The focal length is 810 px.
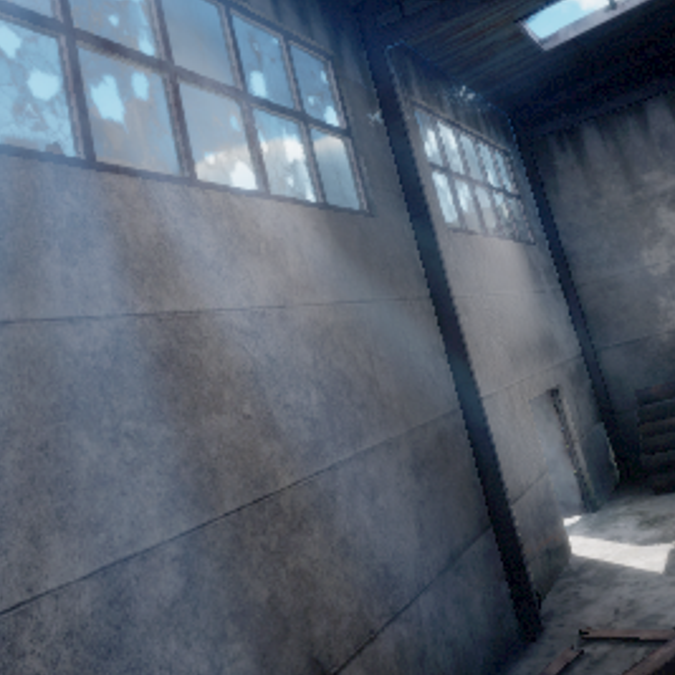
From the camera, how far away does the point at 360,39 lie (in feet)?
33.4

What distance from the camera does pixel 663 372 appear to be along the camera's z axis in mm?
16564

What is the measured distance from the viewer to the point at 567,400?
48.6 ft

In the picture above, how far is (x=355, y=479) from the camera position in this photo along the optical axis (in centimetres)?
733

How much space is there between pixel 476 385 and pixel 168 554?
551 centimetres

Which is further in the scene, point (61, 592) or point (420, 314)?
point (420, 314)

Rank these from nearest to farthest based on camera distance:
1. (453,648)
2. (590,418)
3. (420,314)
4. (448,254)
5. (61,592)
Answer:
(61,592) < (453,648) < (420,314) < (448,254) < (590,418)

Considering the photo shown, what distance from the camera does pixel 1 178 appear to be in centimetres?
454

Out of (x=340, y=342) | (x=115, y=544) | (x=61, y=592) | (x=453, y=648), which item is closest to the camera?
(x=61, y=592)

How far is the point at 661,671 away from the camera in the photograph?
746 cm

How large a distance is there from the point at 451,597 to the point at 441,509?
2.63ft

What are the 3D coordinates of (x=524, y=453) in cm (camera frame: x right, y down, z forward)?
(265, 151, 1175)

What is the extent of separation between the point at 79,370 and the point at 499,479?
624cm

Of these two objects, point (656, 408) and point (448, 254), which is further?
point (656, 408)

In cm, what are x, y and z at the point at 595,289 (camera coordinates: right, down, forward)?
(550, -110, 1703)

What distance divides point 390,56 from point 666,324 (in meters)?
8.83

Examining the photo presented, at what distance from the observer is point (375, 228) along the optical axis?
9050 mm

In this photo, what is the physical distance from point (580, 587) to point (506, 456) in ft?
5.82

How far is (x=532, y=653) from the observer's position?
9.26 meters

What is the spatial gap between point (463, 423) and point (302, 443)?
372 centimetres

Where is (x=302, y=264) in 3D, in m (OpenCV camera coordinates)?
(-0.30, -0.71, 7.37)

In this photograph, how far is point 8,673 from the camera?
4129 millimetres

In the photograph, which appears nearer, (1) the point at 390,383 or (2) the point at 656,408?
(1) the point at 390,383
